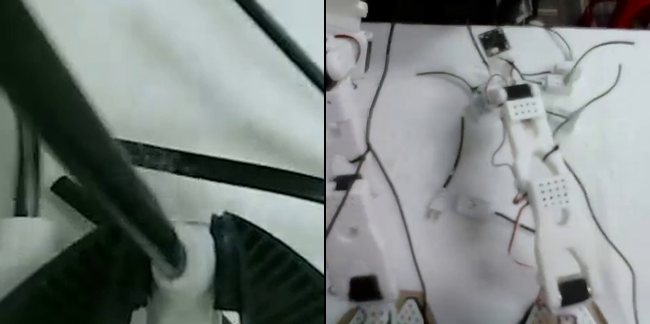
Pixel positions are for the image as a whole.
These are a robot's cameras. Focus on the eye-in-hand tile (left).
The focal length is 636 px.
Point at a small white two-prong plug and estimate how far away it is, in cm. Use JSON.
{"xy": [181, 289], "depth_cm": 11.8}
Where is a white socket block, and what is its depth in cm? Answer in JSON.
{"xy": [1, 241], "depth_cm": 13.5}
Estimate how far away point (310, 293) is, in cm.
10.5
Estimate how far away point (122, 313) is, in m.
0.109
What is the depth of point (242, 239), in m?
0.122
